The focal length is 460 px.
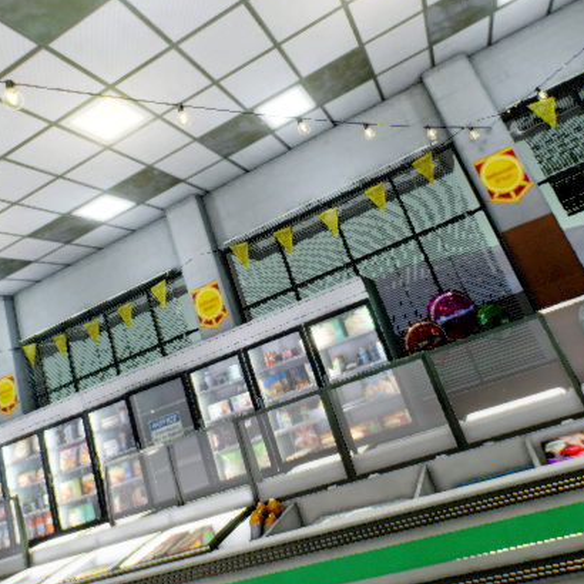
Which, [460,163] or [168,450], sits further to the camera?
[460,163]

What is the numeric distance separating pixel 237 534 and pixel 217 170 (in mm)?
6043

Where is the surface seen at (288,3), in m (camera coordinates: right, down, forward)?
(-0.04, -3.10, 4.50)

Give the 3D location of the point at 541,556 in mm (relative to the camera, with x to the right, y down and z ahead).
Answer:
(903, 935, 1806)

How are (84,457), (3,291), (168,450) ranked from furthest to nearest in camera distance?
(3,291), (84,457), (168,450)

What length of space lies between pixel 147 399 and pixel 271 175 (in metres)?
4.32

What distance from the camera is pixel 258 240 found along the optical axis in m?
7.91

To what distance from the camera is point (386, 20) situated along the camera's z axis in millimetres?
5309

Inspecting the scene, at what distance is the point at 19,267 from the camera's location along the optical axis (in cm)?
875

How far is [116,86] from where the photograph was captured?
15.9ft

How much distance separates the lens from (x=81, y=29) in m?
3.97

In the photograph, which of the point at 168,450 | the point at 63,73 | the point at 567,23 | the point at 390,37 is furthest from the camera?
the point at 567,23

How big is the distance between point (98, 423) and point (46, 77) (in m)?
5.70

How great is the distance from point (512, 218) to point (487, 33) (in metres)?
2.80

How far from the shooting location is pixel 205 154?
6999 millimetres

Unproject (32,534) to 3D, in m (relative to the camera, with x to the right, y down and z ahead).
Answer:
(-4.39, 4.01, 8.26)

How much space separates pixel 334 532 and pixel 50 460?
7.64 metres

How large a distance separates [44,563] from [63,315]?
23.2ft

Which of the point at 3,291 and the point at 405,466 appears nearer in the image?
the point at 405,466

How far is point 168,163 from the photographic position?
687 centimetres

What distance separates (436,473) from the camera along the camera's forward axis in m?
2.44

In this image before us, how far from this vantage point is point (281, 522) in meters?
2.47
